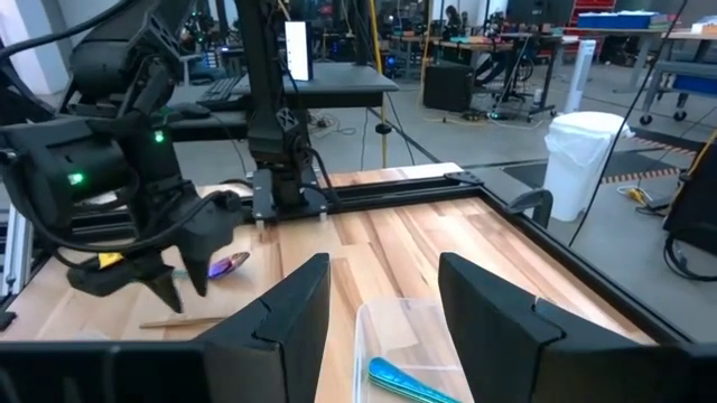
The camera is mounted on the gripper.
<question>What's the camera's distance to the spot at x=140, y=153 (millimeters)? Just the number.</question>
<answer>327</answer>
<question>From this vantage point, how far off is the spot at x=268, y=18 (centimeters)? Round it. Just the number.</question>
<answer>49</answer>
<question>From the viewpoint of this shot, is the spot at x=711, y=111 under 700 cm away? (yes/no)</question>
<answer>Yes</answer>
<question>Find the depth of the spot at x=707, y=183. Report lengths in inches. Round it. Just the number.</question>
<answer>75</answer>
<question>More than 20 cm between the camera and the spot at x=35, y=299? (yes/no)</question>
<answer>Yes</answer>
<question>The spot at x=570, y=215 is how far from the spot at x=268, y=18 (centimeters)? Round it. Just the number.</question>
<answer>249</answer>
